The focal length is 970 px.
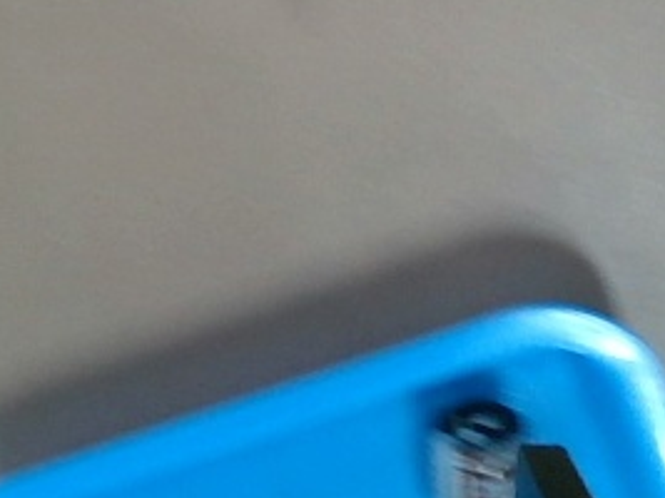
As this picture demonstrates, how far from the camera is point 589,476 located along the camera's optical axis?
342 millimetres

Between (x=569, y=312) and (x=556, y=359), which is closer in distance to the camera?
(x=569, y=312)

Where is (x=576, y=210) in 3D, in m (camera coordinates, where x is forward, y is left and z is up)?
(0.307, -0.077, 0.013)

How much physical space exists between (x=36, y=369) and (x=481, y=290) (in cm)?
15.4

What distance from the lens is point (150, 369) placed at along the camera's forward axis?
33.4cm

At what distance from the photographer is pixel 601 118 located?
29.5cm

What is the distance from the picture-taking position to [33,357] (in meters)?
0.333

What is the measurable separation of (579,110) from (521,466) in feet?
0.559

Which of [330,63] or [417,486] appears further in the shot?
[417,486]

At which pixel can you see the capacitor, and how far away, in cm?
(476, 486), 31.2 cm

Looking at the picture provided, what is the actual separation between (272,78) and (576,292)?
0.120m

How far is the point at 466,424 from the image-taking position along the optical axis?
318mm

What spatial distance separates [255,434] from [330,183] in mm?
81

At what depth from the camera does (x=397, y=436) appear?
1.110 feet

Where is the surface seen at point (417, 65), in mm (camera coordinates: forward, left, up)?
(290, -26, 56)

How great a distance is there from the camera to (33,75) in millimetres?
293

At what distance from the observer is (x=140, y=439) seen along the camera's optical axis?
12.14 inches

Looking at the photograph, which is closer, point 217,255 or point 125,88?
point 125,88
